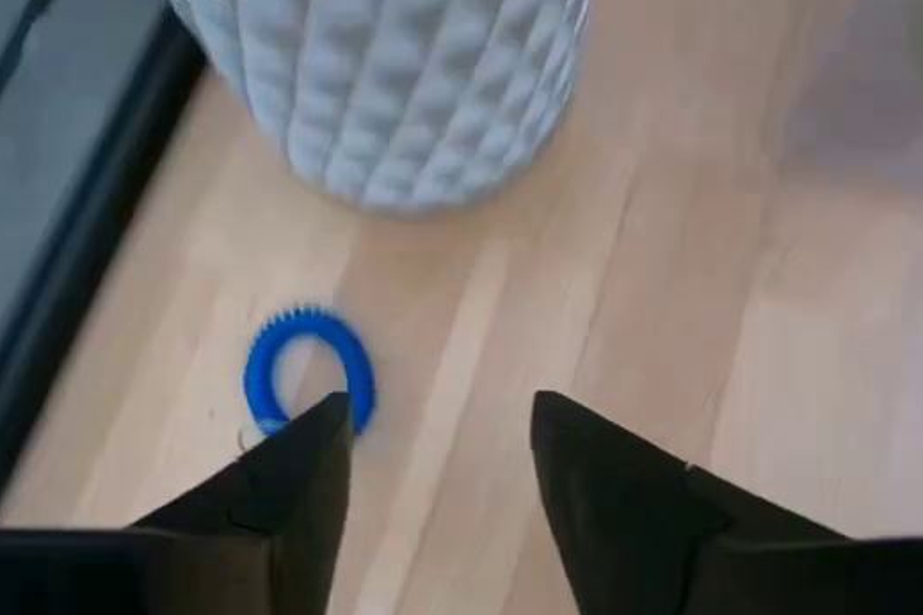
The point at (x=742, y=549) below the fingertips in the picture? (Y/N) Y
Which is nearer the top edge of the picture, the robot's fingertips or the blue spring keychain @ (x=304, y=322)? the blue spring keychain @ (x=304, y=322)
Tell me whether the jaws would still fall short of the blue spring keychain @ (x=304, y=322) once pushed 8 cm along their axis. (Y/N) Y
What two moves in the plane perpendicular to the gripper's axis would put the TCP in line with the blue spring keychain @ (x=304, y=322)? left by 45 mm and down by 21 mm
